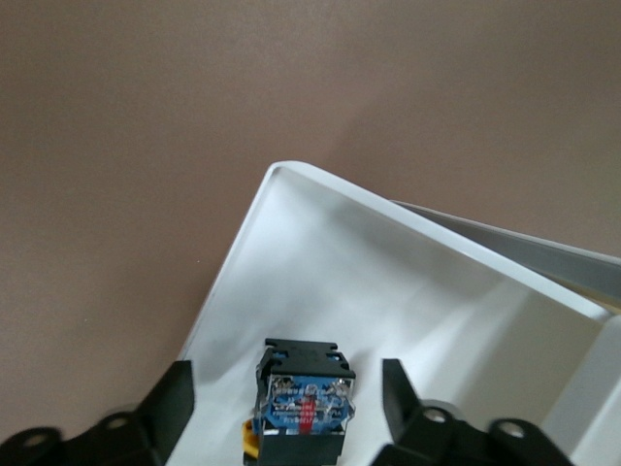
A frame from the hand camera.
am i right that the spot at pixel x=187, y=346 is further from camera than the spot at pixel x=540, y=345 Answer: yes
If I'm looking through this camera, how far away is the spot at pixel x=46, y=281 in centimeters? A rough figure will do. Answer: 28
Need to know if the spot at pixel x=575, y=426 is further from the camera than the spot at pixel x=266, y=305. Answer: no
How much distance lies between the spot at pixel x=46, y=281 and the spot at pixel x=266, y=305, point to point in centimeters? A rough figure will do. Answer: 21
The spot at pixel x=334, y=255 — depth in centimeters? A rough figure will do. Answer: 17
Using depth, how far is the spot at pixel x=229, y=350 from the spot at pixel x=187, y=346 in centimeters? A rough figure will do. Answer: 2
Estimate how far the spot at pixel x=575, y=426 lies from the spot at pixel x=334, y=255 in the physical scene. Answer in centimeters. A rough figure will do. Answer: 10
